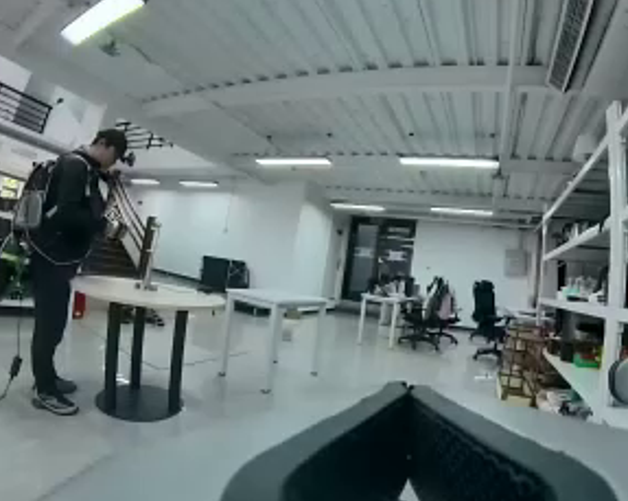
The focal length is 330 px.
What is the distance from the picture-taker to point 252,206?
21.038ft

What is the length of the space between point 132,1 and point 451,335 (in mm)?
6520

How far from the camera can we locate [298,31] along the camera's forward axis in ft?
8.130

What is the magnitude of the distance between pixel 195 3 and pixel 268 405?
3153 mm

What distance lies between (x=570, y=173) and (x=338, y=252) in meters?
4.283

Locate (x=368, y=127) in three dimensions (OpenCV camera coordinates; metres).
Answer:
(0.653, -1.573, 4.040)

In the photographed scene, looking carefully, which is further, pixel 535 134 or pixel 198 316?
pixel 198 316

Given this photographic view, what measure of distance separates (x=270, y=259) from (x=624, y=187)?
5.676 metres

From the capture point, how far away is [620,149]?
1.028m

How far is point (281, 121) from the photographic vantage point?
4.355 meters

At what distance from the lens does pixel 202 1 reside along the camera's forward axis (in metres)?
2.271

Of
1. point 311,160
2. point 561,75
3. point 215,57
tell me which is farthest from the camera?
point 311,160

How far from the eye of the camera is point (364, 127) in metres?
4.068

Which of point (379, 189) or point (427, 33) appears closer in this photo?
point (427, 33)

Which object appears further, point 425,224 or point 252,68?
point 425,224

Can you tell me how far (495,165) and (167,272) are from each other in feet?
21.581

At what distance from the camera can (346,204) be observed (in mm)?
6221

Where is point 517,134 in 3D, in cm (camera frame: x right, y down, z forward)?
(234.4, -138.7, 325.8)

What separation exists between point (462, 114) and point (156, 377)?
386.0 centimetres

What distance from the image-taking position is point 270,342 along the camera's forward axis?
270.6 cm

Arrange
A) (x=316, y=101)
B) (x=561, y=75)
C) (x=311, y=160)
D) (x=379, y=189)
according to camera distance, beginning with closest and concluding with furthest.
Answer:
(x=561, y=75) → (x=316, y=101) → (x=311, y=160) → (x=379, y=189)

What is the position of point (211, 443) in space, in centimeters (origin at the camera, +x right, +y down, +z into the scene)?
(-62.4, 108.4, 180.8)

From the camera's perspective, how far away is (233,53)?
2.963m
